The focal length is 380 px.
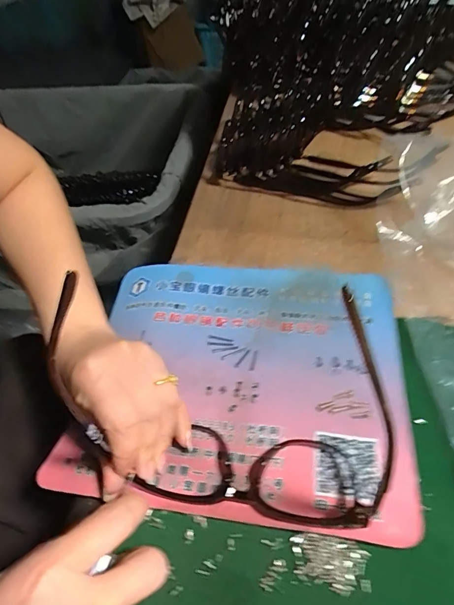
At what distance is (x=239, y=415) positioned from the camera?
0.263 m

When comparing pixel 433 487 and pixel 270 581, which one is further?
pixel 433 487

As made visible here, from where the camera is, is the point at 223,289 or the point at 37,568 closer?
the point at 37,568

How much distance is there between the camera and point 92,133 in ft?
3.109

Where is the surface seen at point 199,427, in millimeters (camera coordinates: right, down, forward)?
(-19, 84, 258)

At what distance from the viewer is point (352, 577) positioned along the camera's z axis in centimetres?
20.4

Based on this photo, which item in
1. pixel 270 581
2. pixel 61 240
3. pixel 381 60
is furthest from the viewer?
pixel 381 60

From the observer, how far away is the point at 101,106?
914 millimetres

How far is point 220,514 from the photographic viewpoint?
0.747 feet

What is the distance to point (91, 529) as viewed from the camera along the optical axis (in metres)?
0.182

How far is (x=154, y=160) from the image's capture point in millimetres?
919

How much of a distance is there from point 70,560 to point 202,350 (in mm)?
160

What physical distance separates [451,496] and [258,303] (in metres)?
0.184

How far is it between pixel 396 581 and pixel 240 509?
0.292ft

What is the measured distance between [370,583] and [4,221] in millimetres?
365

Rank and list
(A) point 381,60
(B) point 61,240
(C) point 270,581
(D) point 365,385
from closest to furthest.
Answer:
(C) point 270,581, (D) point 365,385, (B) point 61,240, (A) point 381,60

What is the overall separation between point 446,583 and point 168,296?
26.2 centimetres

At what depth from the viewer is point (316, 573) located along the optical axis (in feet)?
0.680

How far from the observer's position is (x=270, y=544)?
21.7cm

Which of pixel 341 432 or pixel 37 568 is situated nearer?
pixel 37 568

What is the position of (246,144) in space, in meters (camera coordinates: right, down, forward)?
(0.023, -0.181, 0.435)

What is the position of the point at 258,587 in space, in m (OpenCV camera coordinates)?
(0.017, 0.154, 0.206)

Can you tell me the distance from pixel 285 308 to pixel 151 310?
0.114 meters
